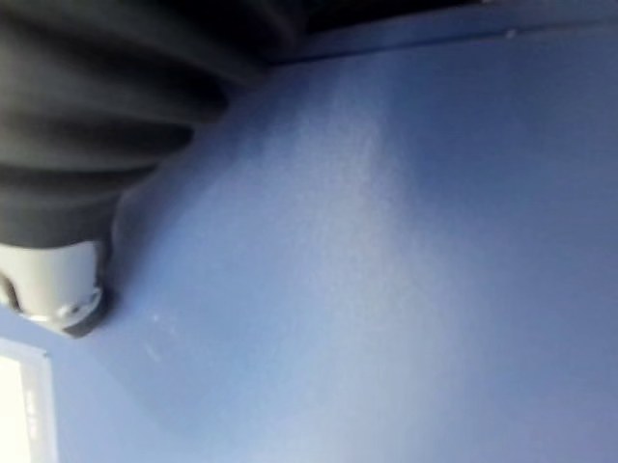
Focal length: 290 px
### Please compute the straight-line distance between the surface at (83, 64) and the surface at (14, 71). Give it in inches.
0.8 in

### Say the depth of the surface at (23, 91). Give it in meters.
0.093 m

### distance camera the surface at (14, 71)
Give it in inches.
3.4 in

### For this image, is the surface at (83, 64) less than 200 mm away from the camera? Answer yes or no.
Yes

